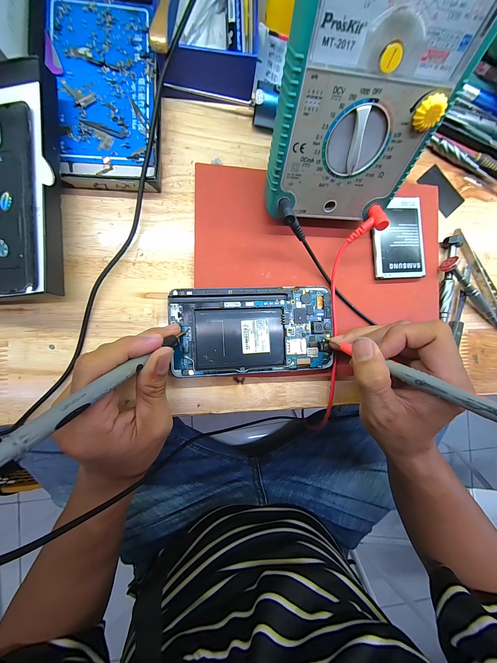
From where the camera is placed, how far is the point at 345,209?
20.5cm

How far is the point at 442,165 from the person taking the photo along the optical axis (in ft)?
0.843

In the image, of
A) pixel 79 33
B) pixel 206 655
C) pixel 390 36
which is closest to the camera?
pixel 390 36

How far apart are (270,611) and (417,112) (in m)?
0.401

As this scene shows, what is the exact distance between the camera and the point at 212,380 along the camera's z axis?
0.731 ft

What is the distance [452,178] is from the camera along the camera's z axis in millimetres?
259

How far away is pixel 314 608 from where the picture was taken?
0.234m

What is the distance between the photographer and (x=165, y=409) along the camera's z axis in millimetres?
175

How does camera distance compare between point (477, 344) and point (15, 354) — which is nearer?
point (15, 354)

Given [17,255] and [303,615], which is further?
[303,615]

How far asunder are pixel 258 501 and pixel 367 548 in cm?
96.3

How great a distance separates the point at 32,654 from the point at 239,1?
0.609m

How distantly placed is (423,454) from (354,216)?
213 mm

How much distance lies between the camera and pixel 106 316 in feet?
0.698

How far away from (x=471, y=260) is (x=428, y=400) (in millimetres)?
191

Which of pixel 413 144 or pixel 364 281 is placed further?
pixel 364 281

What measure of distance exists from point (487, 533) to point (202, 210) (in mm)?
429

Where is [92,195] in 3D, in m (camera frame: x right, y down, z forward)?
(-0.140, -0.122, 0.213)

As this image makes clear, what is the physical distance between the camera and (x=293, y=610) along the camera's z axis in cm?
22.2

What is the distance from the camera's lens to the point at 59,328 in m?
0.209

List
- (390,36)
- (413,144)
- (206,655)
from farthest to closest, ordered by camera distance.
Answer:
(206,655), (413,144), (390,36)

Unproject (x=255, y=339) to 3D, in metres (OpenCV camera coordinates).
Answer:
(0.007, 0.007, 0.219)

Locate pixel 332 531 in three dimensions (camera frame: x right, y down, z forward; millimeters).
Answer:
(137, 326, 389)
